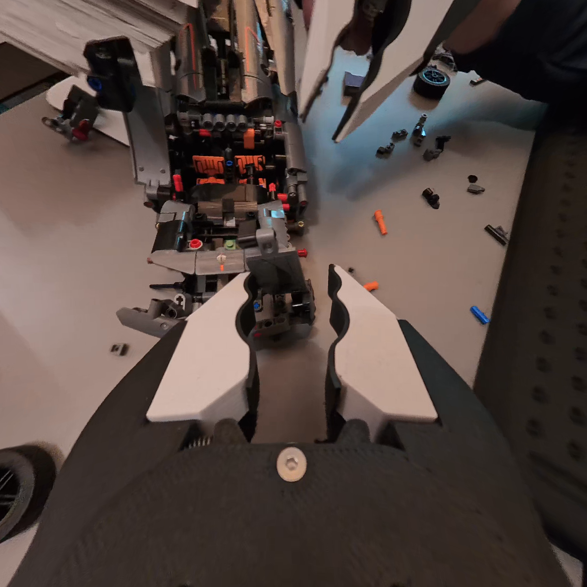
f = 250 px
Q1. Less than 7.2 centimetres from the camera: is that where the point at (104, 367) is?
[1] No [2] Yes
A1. [1]

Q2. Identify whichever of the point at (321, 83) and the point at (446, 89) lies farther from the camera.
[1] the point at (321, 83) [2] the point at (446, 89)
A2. [2]

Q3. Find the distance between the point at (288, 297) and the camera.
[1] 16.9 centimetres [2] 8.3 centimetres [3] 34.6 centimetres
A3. [1]

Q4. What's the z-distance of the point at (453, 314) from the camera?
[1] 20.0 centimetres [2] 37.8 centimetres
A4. [1]

